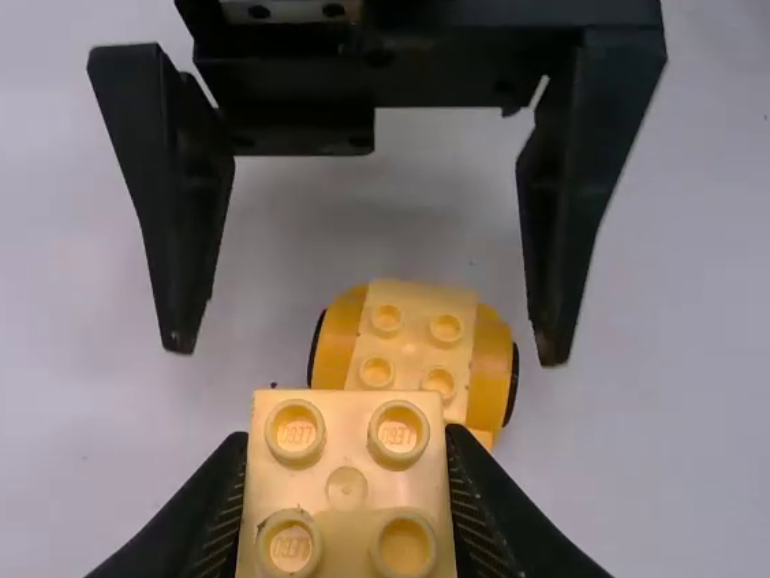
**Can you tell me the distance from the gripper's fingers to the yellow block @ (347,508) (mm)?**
approx 15 mm

